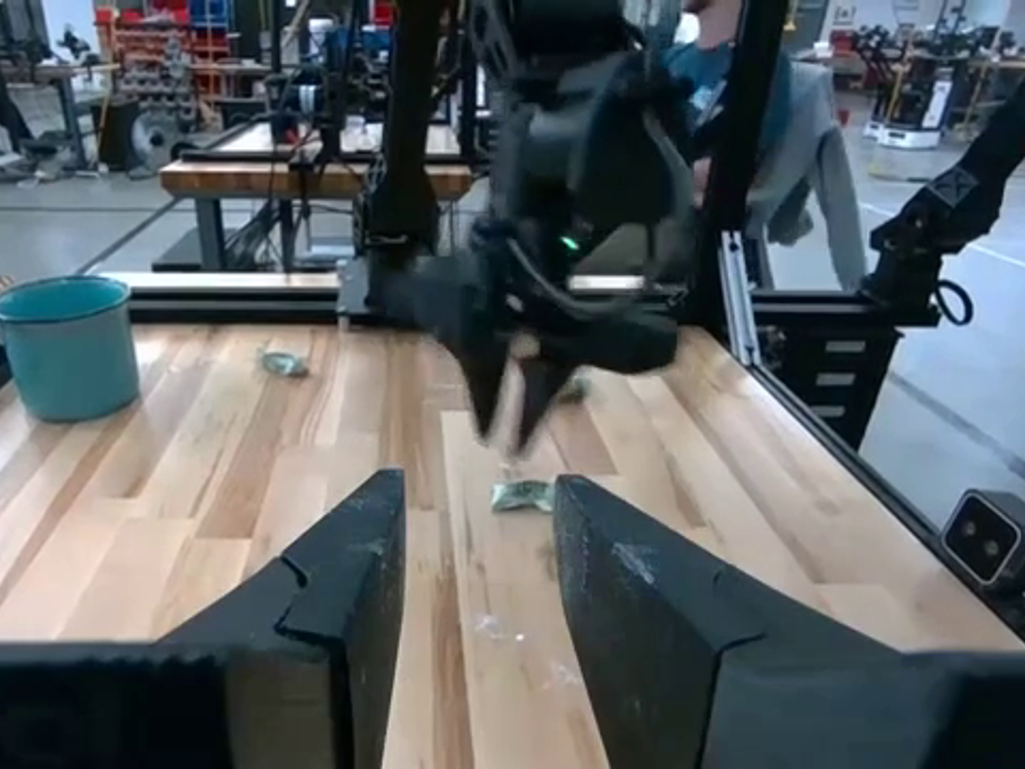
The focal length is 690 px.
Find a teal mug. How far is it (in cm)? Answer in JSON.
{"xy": [75, 330], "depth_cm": 55.5}
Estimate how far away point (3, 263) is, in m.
3.81
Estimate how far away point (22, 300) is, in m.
0.59
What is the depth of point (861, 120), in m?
5.26
